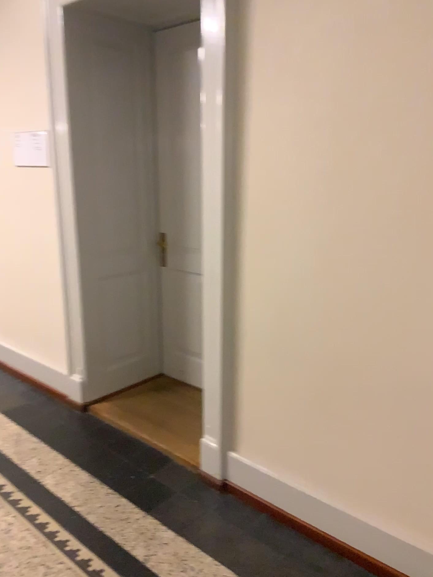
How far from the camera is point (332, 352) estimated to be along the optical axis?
1.88 metres

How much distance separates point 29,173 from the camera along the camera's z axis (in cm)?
325

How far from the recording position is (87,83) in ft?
9.20

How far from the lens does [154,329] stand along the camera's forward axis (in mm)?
3472

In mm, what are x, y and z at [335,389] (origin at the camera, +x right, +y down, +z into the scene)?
(460, 389, 1898)

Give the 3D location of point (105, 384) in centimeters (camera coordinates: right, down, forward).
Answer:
(-74, 64, 325)

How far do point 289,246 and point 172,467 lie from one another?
1330 millimetres

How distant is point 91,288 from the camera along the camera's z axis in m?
3.03

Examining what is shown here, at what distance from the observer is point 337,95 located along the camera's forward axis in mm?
1697

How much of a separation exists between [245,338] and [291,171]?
0.74 meters

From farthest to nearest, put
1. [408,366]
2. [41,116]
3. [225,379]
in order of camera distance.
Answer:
1. [41,116]
2. [225,379]
3. [408,366]

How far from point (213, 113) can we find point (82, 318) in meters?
1.59

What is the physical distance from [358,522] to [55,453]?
1.61 metres

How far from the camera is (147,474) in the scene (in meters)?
2.46

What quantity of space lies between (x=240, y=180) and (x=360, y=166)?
505 mm

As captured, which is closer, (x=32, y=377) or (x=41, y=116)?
(x=41, y=116)

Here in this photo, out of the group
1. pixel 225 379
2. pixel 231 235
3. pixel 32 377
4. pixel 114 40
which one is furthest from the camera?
pixel 32 377

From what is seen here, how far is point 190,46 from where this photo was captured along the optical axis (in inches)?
114

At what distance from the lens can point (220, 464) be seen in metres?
2.35

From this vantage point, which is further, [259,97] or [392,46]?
[259,97]

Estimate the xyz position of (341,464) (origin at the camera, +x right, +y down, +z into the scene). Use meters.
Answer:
(0.50, 0.70, 1.94)

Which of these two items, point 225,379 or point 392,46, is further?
point 225,379

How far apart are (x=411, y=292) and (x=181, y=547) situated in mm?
1348
